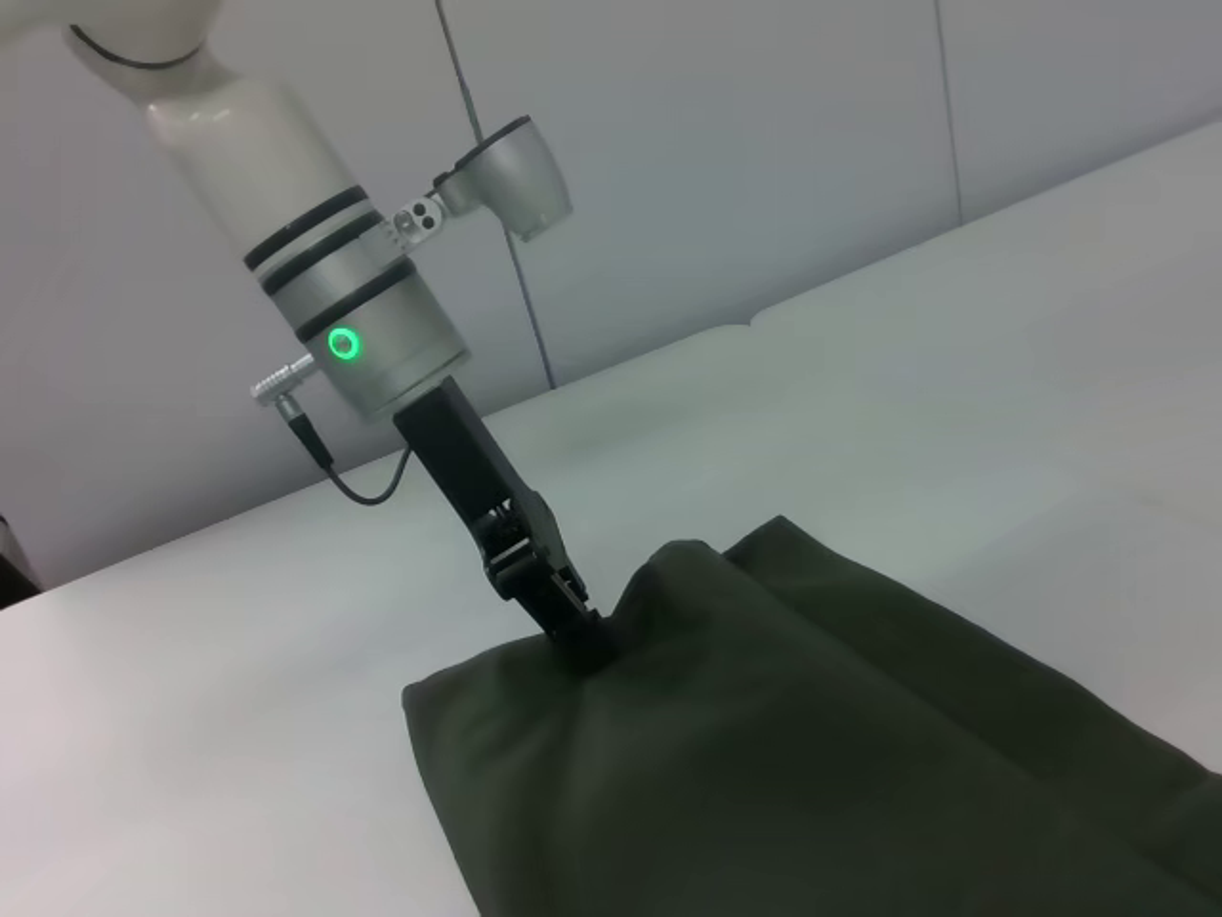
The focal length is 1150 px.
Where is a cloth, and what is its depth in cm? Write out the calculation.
Location: (804, 744)
Edge pixels: (409, 718), (1123, 718)
Size in pixels = 1123 - 409 = 714 px
Real size ≈ 30.3 cm
Distance = focal length × real size / size in pixels = 1150 × 30.3 / 714 = 48.8 cm
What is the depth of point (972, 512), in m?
0.586
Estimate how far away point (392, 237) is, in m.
0.468
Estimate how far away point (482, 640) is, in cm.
59.5
